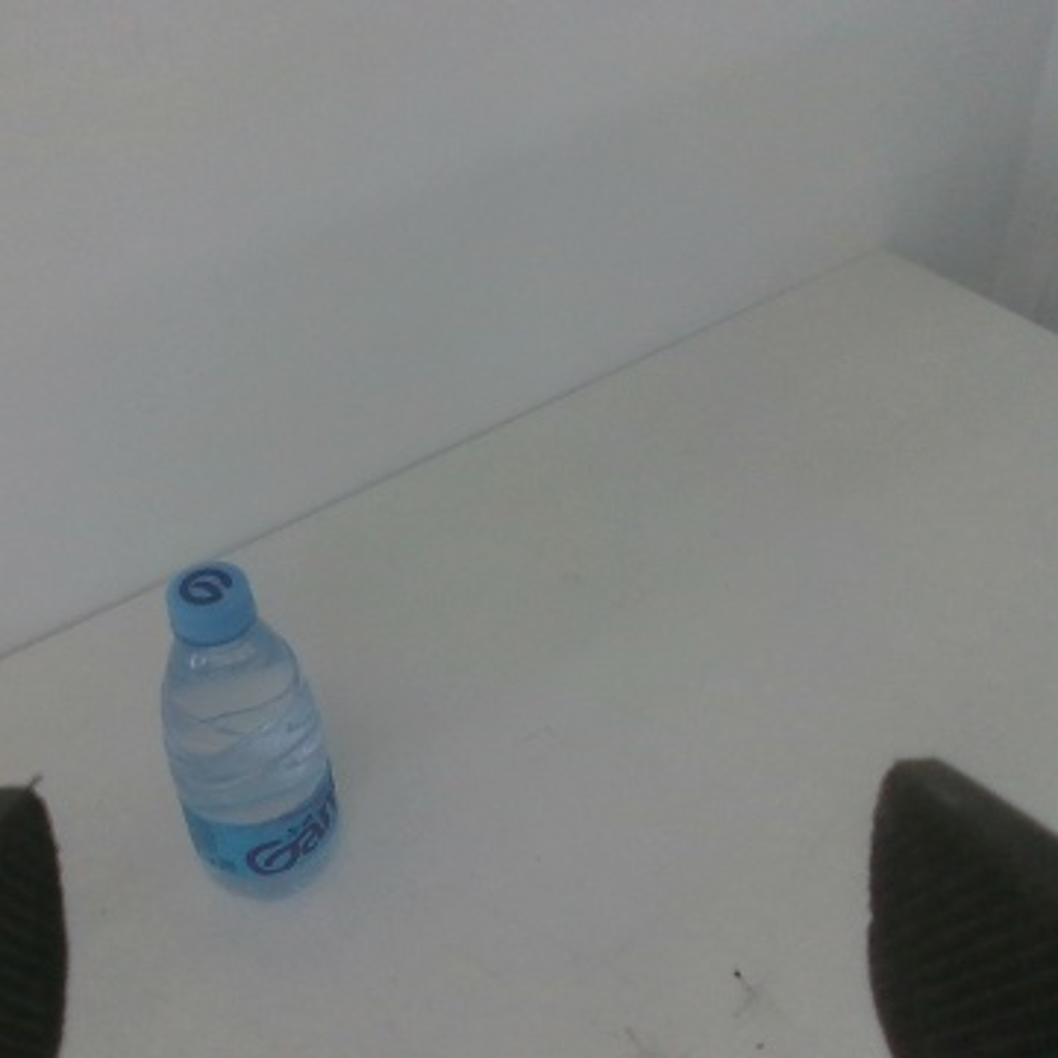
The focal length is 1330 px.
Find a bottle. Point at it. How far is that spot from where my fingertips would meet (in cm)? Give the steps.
Where the fingertips would meet: pixel (466, 876), depth ~ 11.9 cm
Bottle: pixel (242, 736), depth ~ 50.9 cm
Forward = object depth - fingertip depth = 50.9 - 11.9 = 39.0 cm
Right of the fingertips ~ -7.3 cm
Down from the fingertips ~ 4.8 cm
Total distance = sqrt(forward**2 + right**2 + down**2) = sqrt(39.0**2 + (-7.3)**2 + 4.8**2) = 40.0 cm
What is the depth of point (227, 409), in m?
0.703
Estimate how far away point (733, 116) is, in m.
0.793
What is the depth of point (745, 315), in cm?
88.6
